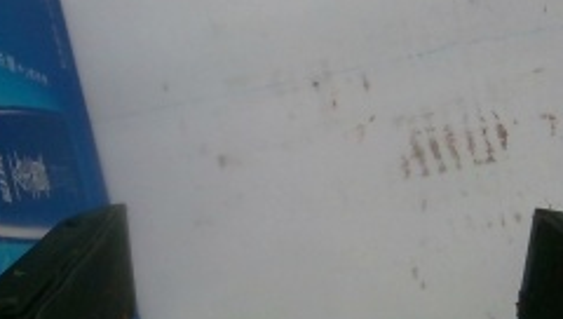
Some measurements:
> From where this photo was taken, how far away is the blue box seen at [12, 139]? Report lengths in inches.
The image puts the blue box seen at [12, 139] at a depth of 8.2 inches.
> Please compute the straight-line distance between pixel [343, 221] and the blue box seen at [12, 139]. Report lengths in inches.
Going straight from pixel [343, 221] to the blue box seen at [12, 139] covers 7.8 inches.
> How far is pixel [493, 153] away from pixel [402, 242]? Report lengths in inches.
The Euclidean distance from pixel [493, 153] to pixel [402, 242] measures 3.2 inches.
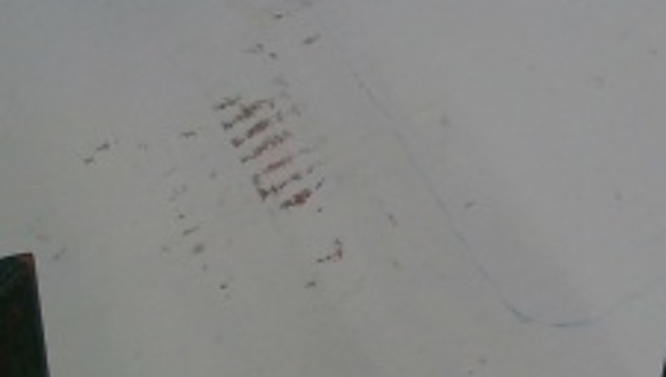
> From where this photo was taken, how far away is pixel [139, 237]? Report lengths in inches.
The image puts pixel [139, 237] at a depth of 12.2 inches.
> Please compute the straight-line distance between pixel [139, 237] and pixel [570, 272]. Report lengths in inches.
Going straight from pixel [139, 237] to pixel [570, 272] covers 8.2 inches.
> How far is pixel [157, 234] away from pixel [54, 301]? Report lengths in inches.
The Euclidean distance from pixel [157, 234] to pixel [54, 301] measures 2.3 inches.
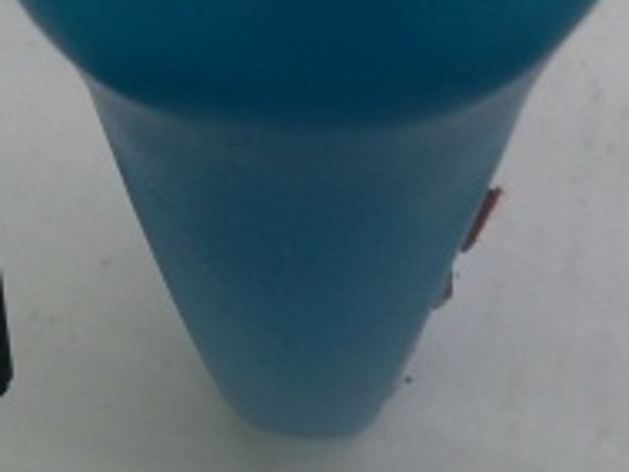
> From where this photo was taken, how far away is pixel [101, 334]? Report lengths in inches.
The image puts pixel [101, 334] at a depth of 7.7 inches.
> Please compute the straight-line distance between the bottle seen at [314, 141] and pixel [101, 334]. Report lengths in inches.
Going straight from the bottle seen at [314, 141] to pixel [101, 334] covers 6.4 inches.
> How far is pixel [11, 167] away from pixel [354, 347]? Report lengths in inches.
The Euclidean distance from pixel [11, 167] to pixel [354, 347] measures 6.1 inches.
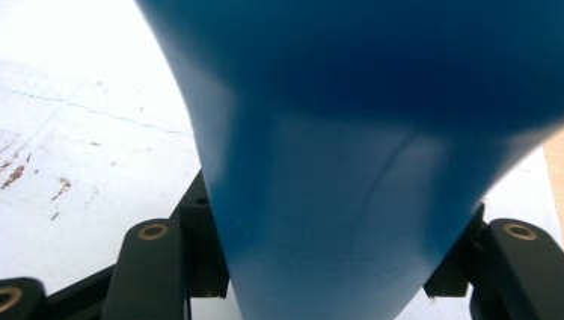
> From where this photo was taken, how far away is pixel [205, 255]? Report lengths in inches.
The image puts pixel [205, 255] at a depth of 3.1 inches.
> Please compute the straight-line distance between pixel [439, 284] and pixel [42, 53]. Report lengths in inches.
Going straight from pixel [439, 284] to pixel [42, 53] covers 12.9 inches.
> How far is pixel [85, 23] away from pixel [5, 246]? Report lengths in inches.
The Euclidean distance from pixel [85, 23] to pixel [5, 246] measures 8.5 inches.
